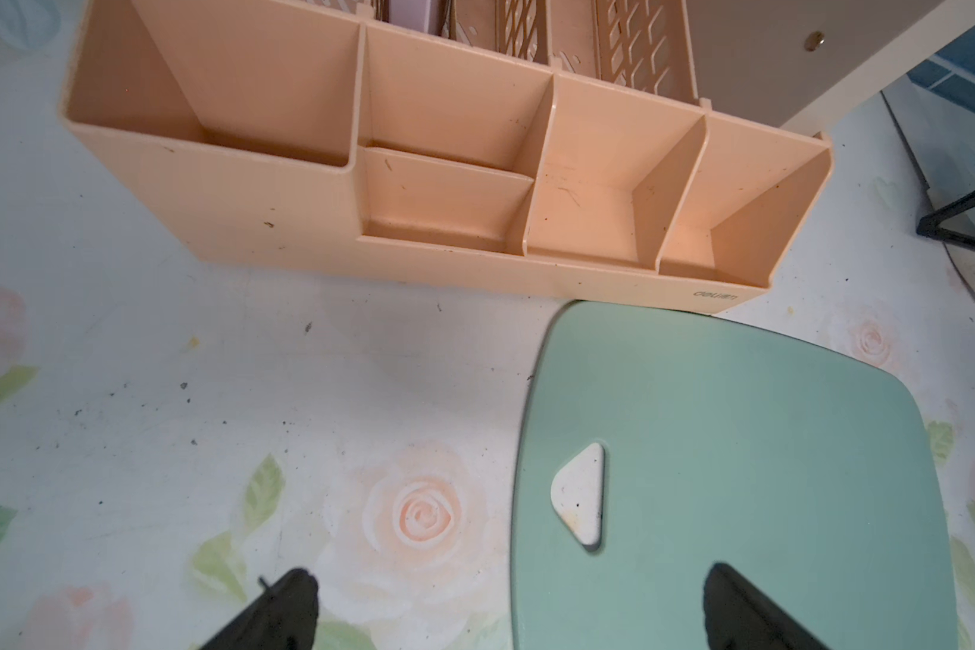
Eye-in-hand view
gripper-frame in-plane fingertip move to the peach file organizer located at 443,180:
3.3cm to the left, then 6.3cm up
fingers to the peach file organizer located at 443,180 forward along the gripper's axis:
13.9cm
